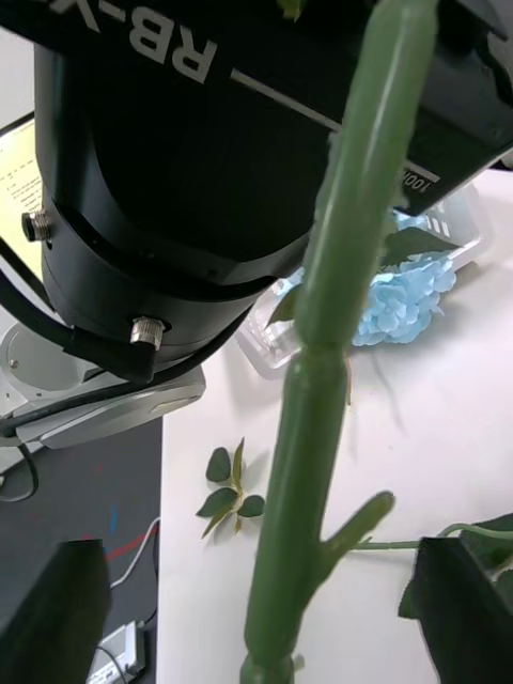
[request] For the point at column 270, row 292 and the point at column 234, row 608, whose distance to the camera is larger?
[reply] The point at column 270, row 292.
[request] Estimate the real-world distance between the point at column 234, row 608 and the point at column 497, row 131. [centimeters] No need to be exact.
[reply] 43 cm.
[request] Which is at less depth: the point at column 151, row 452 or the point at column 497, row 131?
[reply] The point at column 497, row 131.
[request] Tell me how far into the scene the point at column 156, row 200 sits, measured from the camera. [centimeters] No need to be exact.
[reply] 10 cm.
